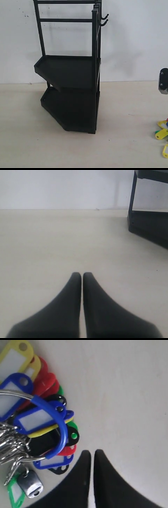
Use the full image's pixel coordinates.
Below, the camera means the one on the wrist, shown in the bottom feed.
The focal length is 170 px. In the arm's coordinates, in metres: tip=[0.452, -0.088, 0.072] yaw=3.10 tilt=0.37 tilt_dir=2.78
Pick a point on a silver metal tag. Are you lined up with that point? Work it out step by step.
Silver metal tag: at (30, 484)
Going straight down, the gripper lands at: (72, 423)
Offset right in the image ≈ -0.048 m
Offset up in the image ≈ -0.074 m
Image right, in the arm's axes = (cos(yaw), sin(yaw)) = (cos(3.10), sin(3.10)) = (-0.999, 0.042)
Image up, in the arm's axes = (-sin(yaw), cos(yaw)) = (-0.042, -0.999)
Move = offset right * image right + offset up * image up = -0.048 * (-0.999, 0.042) + (-0.074) * (-0.042, -0.999) = (0.051, 0.072) m
Goal = tip + move = (0.452, -0.088) + (0.051, 0.072) = (0.503, -0.016) m
Distance to move = sqrt(0.051^2 + 0.072^2) = 0.088 m
Lined up (within 0.02 m)? 0.088 >= 0.02, so no
